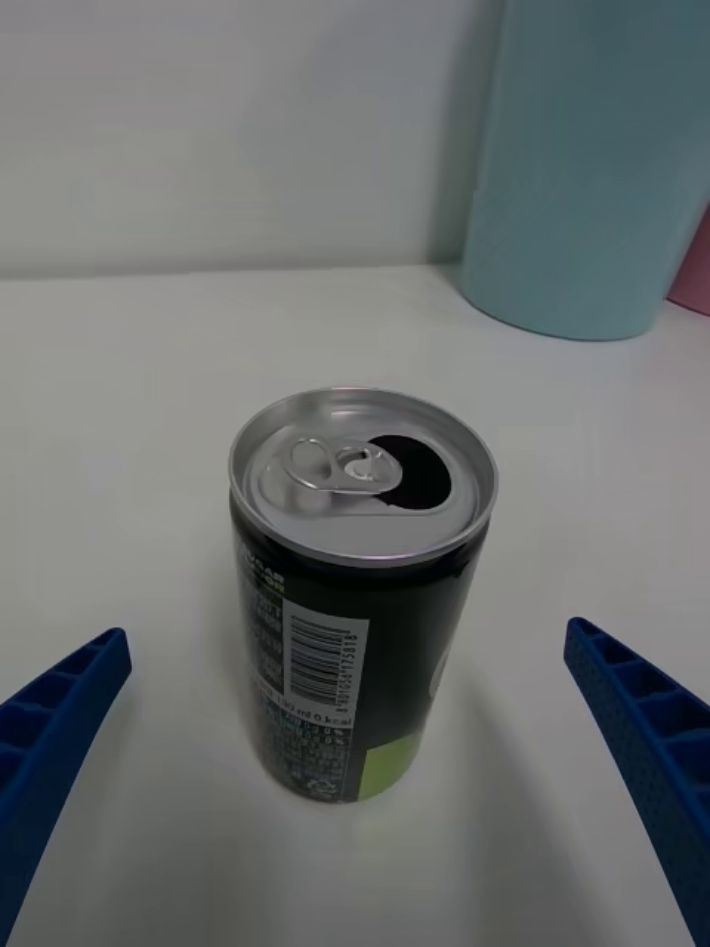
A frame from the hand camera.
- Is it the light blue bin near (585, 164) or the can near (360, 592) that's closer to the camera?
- The can.
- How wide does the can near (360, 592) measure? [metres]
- 0.047 m.
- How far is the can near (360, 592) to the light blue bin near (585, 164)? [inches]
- 13.0 in.
